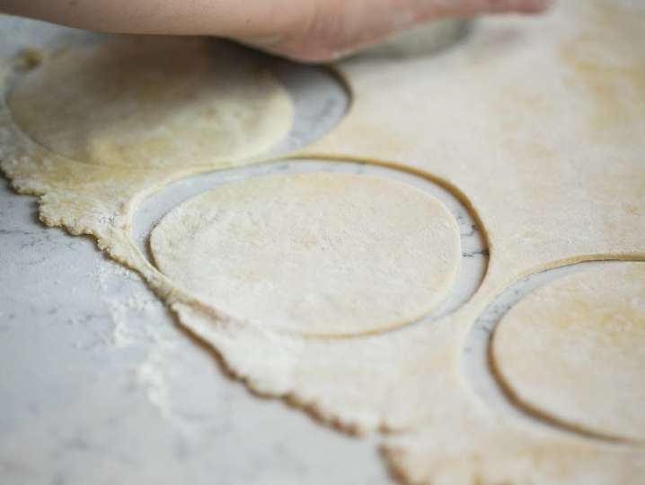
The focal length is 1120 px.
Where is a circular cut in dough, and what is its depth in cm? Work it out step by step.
Position in the image: (313, 251)
Opposite edges: (151, 246), (458, 256)
Apparent size = √((458 - 151)² + (256 - 246)²) = 307 px
Real size ≈ 9.8 cm
Distance = focal length · real size / apparent size = 1120 · 9.8 / 307 = 35.8 cm
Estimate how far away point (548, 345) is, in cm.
32.4
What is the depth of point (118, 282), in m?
0.347
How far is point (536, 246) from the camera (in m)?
0.362
